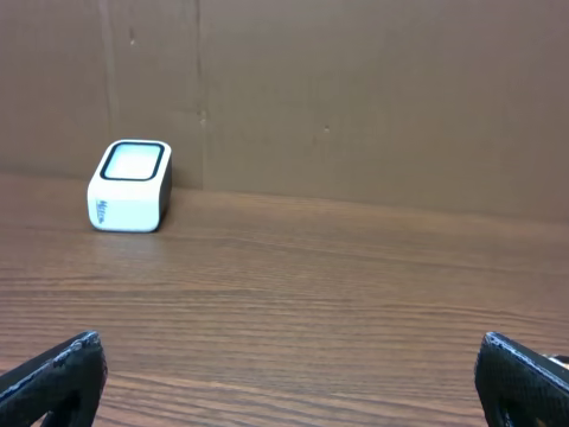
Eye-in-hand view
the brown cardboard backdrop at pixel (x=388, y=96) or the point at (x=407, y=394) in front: the point at (x=407, y=394)
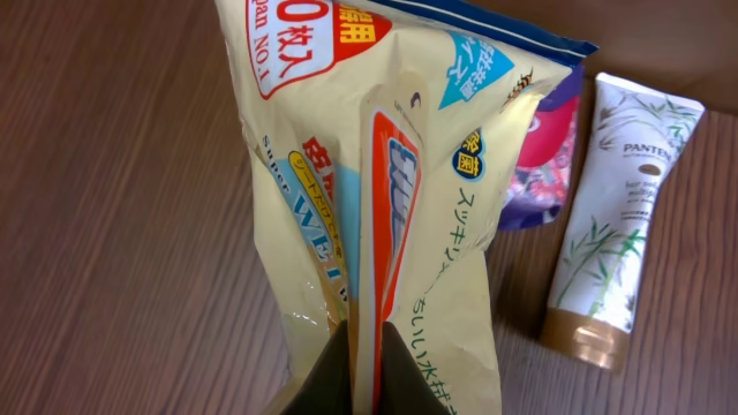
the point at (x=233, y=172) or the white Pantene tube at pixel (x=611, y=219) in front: the white Pantene tube at pixel (x=611, y=219)
